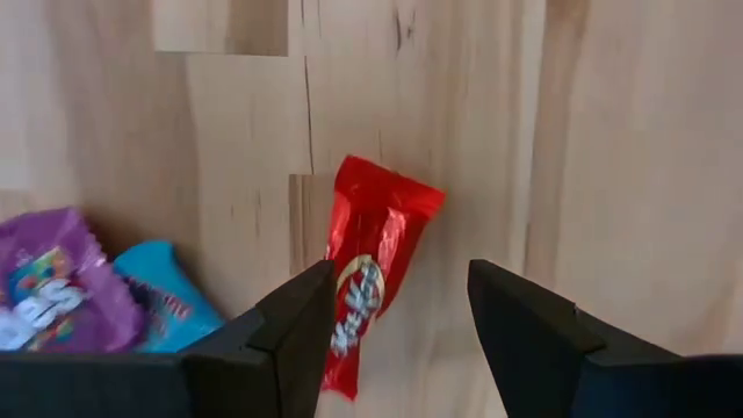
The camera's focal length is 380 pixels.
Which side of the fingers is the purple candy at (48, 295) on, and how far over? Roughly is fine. Left by 12 centimeters.
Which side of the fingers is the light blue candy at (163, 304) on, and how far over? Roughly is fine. Left by 9 centimeters.
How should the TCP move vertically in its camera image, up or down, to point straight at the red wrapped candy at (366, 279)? Down.
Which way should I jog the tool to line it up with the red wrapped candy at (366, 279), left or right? Left.
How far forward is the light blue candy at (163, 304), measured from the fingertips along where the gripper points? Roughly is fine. 2 centimeters.
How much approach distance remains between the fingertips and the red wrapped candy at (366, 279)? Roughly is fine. 2 centimeters.
